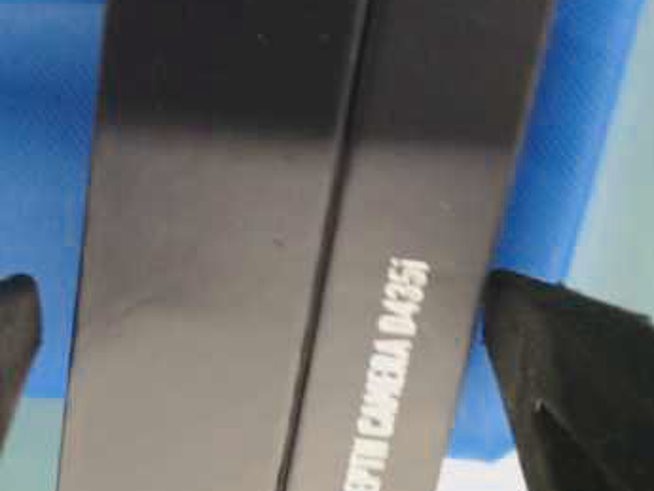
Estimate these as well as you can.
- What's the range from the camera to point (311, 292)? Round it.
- about 6 inches
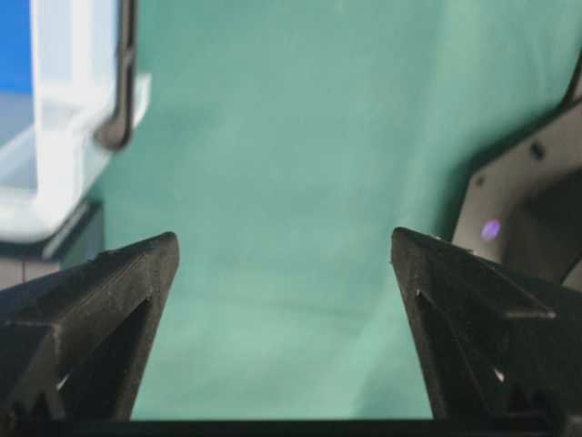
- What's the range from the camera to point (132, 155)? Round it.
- about 16 inches
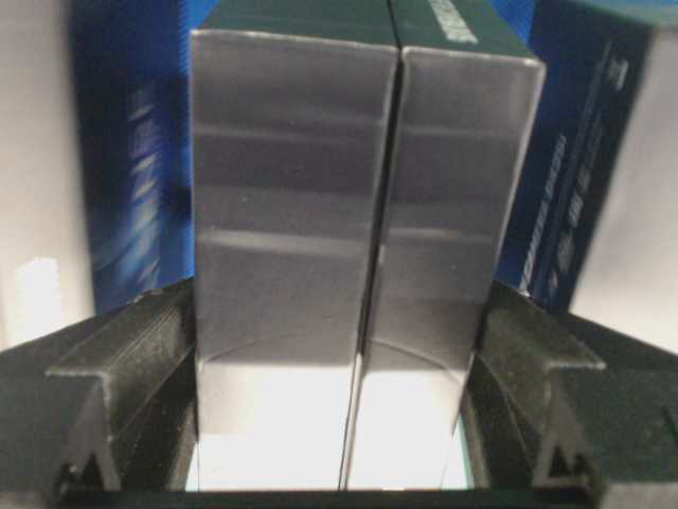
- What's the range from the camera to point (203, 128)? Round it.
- about 4 inches
